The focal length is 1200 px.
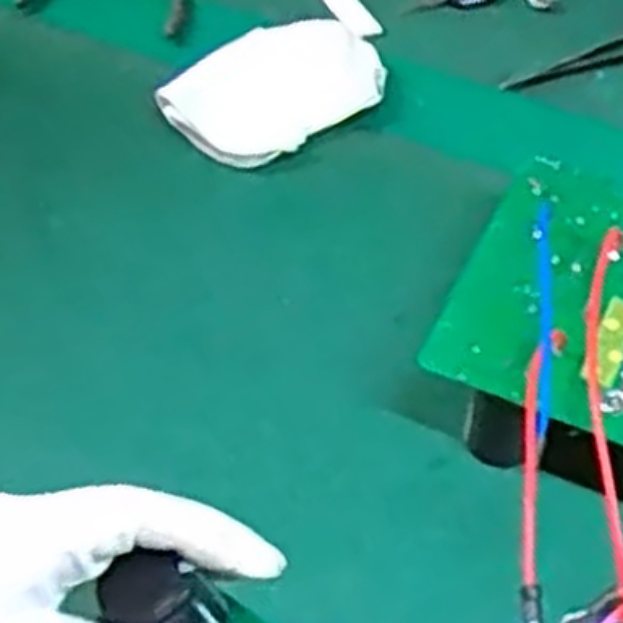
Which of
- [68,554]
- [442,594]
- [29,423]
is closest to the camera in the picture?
[68,554]

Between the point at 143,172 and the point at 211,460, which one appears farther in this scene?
the point at 143,172

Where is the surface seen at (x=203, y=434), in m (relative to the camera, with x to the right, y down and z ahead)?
(-0.050, 0.057, 0.573)

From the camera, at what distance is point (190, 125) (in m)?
0.672

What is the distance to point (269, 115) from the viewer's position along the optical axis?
2.213 ft

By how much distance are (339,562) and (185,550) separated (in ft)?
0.430

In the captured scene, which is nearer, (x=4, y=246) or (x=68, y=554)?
(x=68, y=554)

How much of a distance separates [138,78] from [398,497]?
0.297 meters

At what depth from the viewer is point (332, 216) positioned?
2.134 ft

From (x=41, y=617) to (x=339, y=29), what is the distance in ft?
1.420

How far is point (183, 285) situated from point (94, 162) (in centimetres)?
9.6

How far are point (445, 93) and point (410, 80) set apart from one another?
2.4 centimetres

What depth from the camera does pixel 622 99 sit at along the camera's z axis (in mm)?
740

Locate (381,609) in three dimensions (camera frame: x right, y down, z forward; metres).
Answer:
(0.030, 0.125, 0.514)

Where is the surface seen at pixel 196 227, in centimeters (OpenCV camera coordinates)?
(-6.2, -4.6, 65.4)

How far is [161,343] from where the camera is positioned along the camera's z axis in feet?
2.006

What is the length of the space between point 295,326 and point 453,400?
8.9cm

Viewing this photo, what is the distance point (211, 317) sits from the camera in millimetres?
617

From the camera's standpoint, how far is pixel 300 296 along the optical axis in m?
0.613

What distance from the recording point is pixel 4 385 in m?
0.594

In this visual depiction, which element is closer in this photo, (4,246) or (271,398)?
(271,398)

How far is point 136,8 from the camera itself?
739 mm

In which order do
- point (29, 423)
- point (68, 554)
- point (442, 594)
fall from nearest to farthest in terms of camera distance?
1. point (68, 554)
2. point (442, 594)
3. point (29, 423)
